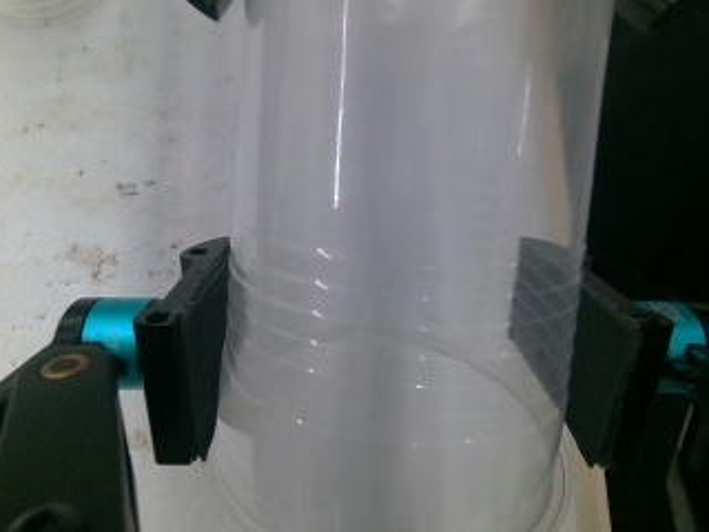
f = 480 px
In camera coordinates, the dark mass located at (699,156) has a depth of thirty centimetres.
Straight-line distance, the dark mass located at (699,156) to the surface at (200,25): thirty centimetres.
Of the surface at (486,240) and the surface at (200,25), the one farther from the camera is the surface at (200,25).
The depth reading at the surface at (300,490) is nine centimetres.
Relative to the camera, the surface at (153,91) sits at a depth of nineteen centimetres.
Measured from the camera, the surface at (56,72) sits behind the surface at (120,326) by eleven centimetres.
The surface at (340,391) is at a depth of nine centimetres.
